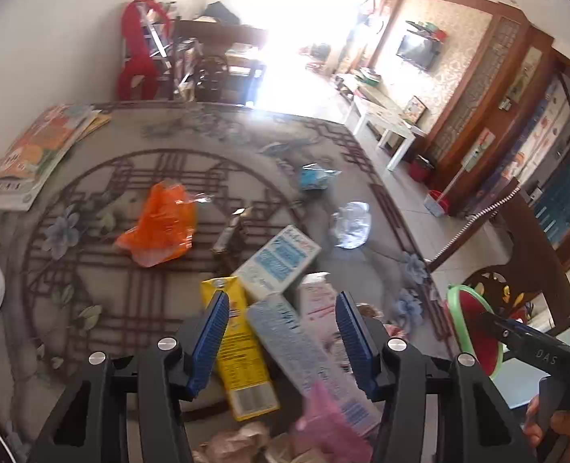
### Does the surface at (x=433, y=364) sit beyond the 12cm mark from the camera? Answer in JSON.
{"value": false}

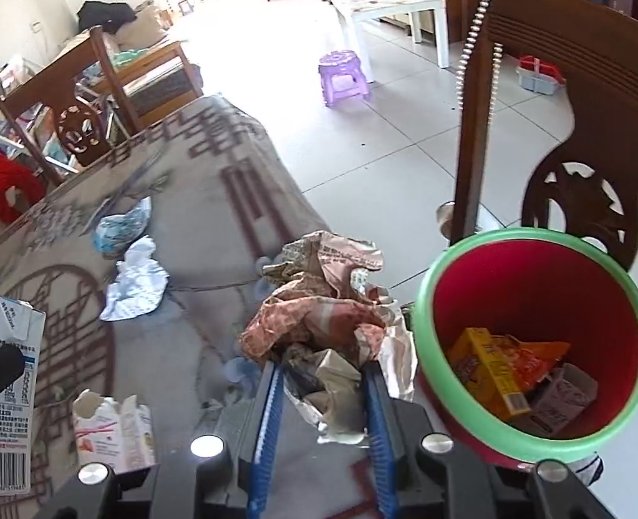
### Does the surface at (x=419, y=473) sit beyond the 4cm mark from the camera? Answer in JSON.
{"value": true}

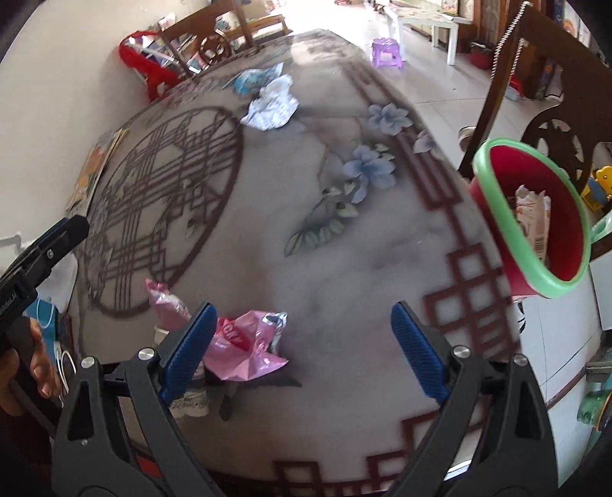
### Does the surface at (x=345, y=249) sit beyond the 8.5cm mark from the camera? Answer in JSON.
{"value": true}

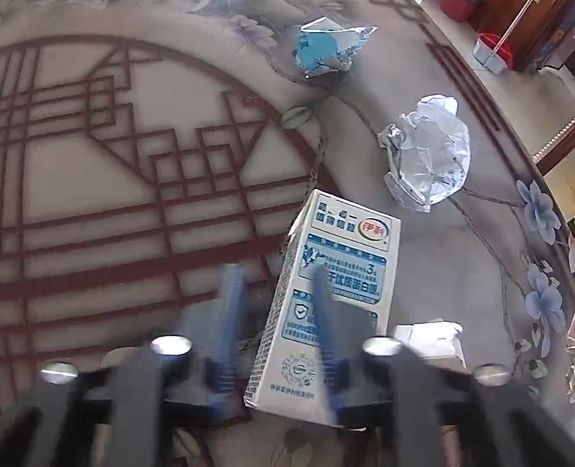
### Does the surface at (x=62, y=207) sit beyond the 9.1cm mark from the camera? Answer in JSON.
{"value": true}

